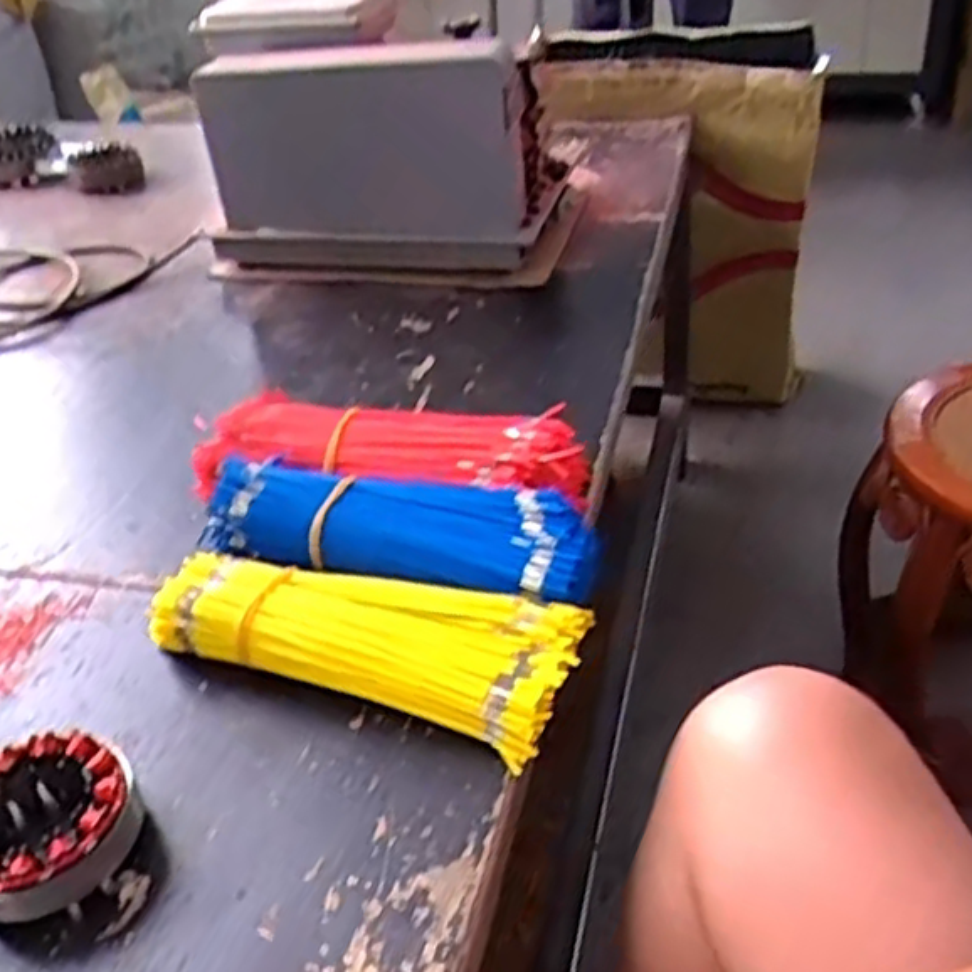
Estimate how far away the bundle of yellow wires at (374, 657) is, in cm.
58.6
